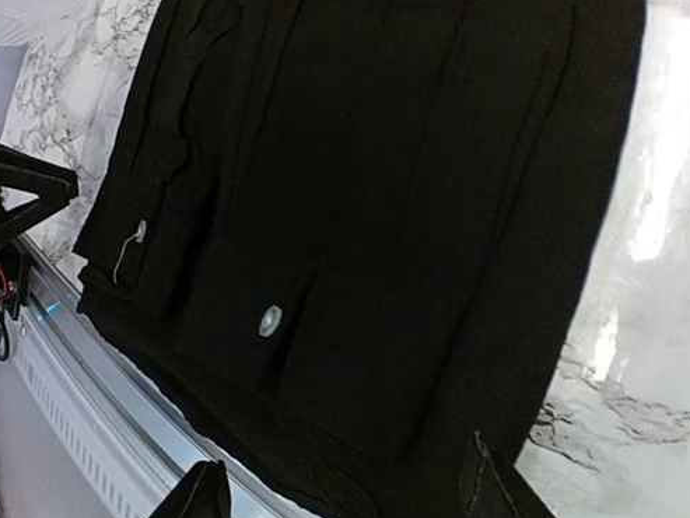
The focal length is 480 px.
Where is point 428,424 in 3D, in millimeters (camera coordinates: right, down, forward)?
(27, 52, 145)

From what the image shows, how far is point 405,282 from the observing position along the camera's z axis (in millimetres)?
155

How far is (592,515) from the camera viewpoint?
0.12 m

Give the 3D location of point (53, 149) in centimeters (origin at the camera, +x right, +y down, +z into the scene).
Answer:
(-25.7, -9.6, 36.6)

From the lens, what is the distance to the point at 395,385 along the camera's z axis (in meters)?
0.15

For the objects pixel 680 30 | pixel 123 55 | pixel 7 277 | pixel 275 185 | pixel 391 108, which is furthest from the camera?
pixel 7 277

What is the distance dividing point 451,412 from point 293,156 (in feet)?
0.37

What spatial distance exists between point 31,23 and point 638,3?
0.46m

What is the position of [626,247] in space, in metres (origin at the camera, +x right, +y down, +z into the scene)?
(0.078, -0.003, 0.119)

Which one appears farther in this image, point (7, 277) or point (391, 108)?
point (7, 277)

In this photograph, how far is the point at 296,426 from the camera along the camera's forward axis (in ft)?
0.55

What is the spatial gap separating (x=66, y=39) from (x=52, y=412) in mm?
350

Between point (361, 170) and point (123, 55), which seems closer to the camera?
point (361, 170)

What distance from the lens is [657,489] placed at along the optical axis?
0.348 ft

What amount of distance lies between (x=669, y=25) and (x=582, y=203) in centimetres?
6.4

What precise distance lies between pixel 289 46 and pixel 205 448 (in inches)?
7.47

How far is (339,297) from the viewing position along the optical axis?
0.17 meters

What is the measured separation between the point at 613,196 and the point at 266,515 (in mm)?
183

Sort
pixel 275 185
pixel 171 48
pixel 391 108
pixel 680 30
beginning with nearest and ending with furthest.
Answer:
pixel 680 30, pixel 391 108, pixel 275 185, pixel 171 48

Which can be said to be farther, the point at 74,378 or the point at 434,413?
the point at 74,378

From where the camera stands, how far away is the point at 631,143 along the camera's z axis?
0.12 metres

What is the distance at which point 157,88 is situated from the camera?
0.25 metres

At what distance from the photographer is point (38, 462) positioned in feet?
1.17
